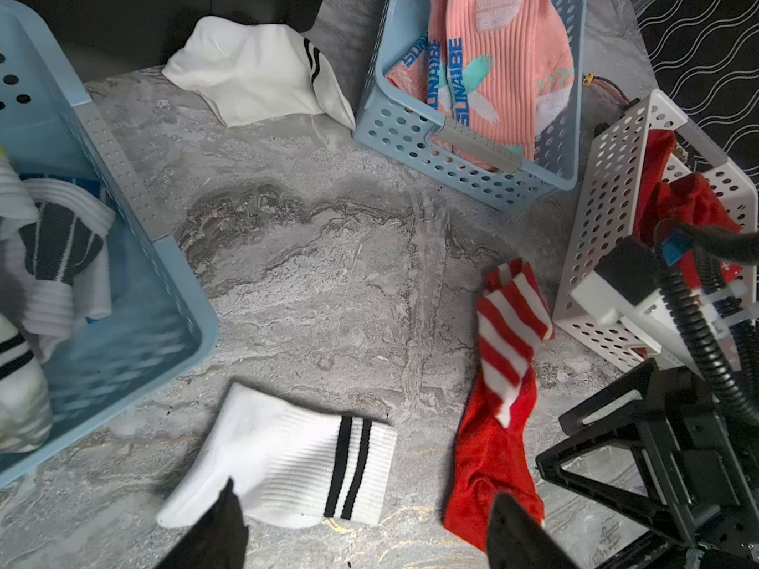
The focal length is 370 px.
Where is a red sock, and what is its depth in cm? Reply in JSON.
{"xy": [492, 470], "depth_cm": 33.3}
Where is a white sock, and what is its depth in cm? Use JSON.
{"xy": [289, 452], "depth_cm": 27.8}
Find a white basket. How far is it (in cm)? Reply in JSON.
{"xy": [603, 225], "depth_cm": 40.3}
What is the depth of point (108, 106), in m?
0.28
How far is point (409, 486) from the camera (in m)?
0.32
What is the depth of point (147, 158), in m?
0.29
